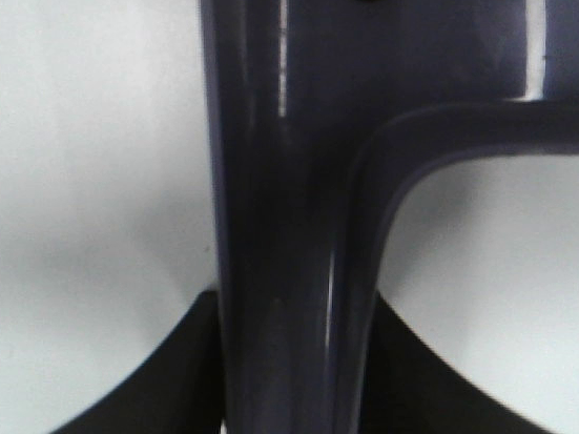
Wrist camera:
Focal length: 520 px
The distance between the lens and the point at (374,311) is 10.5 cm.
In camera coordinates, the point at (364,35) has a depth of 10.0 cm.
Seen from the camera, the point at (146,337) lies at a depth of 12.2 cm.
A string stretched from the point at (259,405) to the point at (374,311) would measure 4.3 cm.
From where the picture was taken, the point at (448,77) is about 10.5 cm away.
